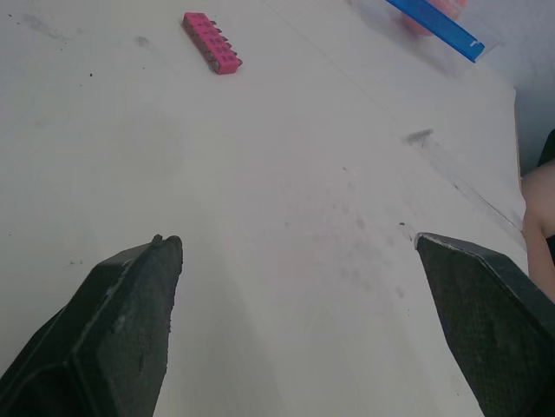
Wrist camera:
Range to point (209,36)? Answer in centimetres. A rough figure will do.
23 centimeters
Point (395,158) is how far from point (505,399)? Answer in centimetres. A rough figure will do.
23 centimeters
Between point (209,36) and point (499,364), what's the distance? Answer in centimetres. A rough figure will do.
24 centimeters
